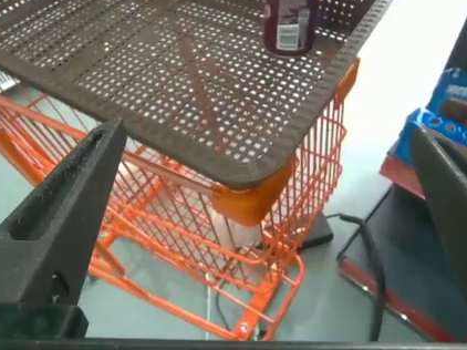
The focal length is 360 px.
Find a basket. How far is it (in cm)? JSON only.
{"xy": [105, 51], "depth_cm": 48.8}
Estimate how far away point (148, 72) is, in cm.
45.6
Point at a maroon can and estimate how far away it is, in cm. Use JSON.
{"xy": [288, 0], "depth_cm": 39.5}
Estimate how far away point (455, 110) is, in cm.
73.9
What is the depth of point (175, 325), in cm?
100.9
